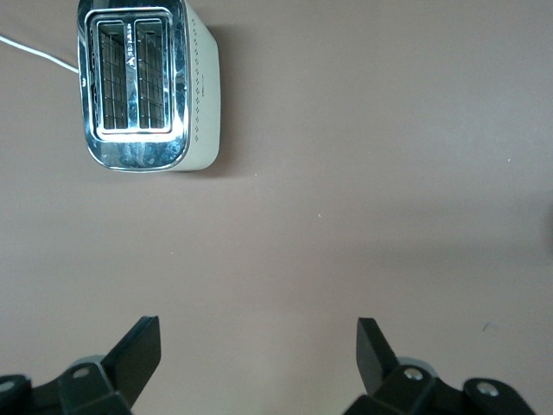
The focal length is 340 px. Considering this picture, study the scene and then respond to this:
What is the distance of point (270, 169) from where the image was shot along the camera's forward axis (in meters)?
0.623

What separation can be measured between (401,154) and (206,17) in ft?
1.411

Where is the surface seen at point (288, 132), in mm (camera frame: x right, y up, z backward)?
(16, 143, -612)

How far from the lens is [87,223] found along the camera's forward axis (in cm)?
66.8

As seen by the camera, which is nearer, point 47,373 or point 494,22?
point 494,22

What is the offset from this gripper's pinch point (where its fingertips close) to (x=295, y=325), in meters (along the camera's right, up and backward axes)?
(0.041, -0.162, -0.491)

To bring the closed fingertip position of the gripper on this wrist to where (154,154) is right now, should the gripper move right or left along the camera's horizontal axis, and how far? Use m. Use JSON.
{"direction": "left", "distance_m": 0.167}

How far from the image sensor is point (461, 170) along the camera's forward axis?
59.4 cm

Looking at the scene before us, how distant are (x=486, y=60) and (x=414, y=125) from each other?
6.23 inches

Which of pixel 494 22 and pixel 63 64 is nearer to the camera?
pixel 494 22

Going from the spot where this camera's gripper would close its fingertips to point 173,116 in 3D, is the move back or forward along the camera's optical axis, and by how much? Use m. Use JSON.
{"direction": "forward", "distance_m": 0.300}

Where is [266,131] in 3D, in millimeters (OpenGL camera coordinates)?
(-23, 146, -616)

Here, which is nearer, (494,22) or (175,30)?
(175,30)

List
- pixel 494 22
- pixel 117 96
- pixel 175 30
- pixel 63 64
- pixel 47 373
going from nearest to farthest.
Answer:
pixel 175 30 < pixel 117 96 < pixel 494 22 < pixel 63 64 < pixel 47 373

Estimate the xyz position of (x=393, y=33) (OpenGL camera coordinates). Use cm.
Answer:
(19.9, 30.9, -57.7)

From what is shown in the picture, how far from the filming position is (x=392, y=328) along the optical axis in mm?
639

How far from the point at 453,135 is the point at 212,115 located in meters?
0.419

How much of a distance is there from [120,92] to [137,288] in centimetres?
37.8

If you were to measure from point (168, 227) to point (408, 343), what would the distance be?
0.514 metres

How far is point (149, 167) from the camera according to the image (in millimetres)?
479

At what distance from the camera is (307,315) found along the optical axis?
2.135 ft

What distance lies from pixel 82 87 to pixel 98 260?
1.159 ft

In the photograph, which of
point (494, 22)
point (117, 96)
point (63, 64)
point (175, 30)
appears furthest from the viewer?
point (63, 64)

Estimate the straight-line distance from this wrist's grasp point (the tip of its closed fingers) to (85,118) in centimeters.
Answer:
45.9

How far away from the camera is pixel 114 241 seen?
668mm

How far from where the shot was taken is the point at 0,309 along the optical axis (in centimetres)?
70.9

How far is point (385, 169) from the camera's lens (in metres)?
0.605
